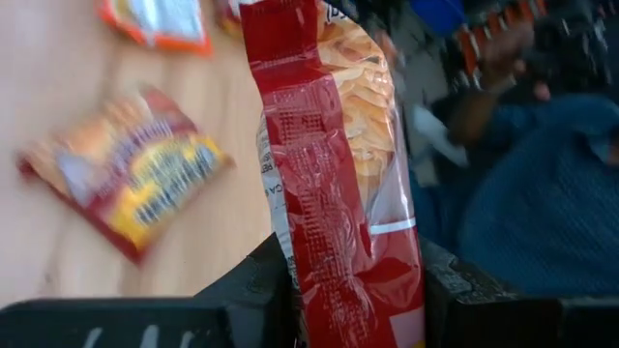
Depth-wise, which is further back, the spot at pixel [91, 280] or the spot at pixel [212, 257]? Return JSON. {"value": "spot at pixel [212, 257]"}
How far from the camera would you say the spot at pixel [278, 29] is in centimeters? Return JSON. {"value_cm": 6.9}
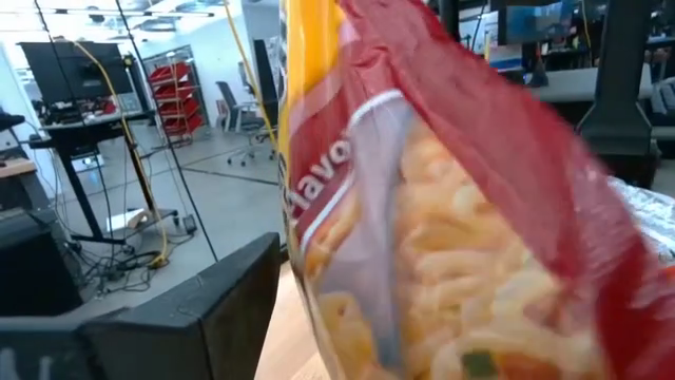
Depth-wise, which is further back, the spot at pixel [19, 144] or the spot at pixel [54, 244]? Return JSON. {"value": "spot at pixel [19, 144]"}
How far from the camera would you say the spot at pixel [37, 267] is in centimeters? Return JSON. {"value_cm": 184.7}
